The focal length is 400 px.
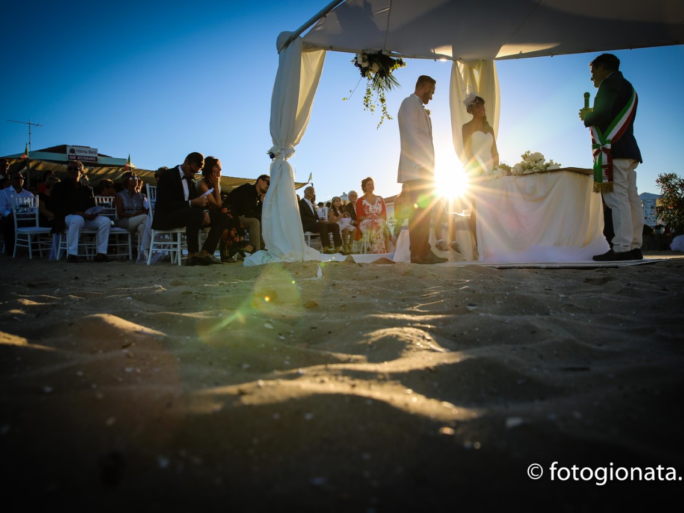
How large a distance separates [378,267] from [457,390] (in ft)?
10.0

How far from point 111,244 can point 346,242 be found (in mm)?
5019

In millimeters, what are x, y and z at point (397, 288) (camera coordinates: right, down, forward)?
(370, 210, 2648)

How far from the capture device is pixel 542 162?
193 inches

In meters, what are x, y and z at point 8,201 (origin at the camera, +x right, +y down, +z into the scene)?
(-6.21, -1.02, 7.56)

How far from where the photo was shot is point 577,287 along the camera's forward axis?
98.5 inches

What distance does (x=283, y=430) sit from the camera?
78cm

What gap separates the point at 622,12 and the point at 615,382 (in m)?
5.93

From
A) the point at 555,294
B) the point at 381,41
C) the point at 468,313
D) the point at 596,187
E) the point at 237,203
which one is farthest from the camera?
the point at 237,203

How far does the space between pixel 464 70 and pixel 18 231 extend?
763 cm

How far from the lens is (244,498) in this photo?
0.61 metres

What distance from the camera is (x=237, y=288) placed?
2770 mm

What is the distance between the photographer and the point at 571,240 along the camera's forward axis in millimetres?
4839

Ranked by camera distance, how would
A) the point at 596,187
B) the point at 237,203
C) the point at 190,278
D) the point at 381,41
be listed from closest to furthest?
1. the point at 190,278
2. the point at 596,187
3. the point at 381,41
4. the point at 237,203

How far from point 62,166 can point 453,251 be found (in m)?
11.0

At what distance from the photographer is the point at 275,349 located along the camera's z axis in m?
1.29

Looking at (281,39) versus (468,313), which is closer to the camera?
(468,313)

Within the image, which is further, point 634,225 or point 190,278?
point 634,225

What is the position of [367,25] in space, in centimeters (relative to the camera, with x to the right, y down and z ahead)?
(32, -287, 499)

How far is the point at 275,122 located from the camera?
16.8 ft

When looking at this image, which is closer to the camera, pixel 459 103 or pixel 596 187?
pixel 596 187

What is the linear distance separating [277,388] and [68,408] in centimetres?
42

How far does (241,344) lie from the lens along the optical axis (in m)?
1.33
